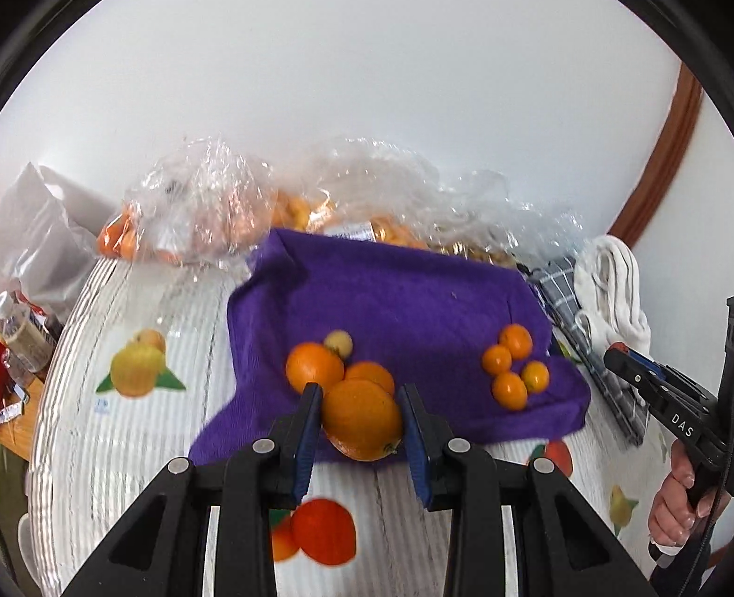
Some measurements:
the point at (274, 534) camera distance ... 13 centimeters
the point at (249, 176) camera distance ... 27 centimeters
the point at (273, 499) camera distance ... 6 centimeters
the point at (279, 376) camera distance ... 19 centimeters
the point at (205, 283) camera distance ... 26 centimeters
the point at (177, 227) camera distance ... 24 centimeters
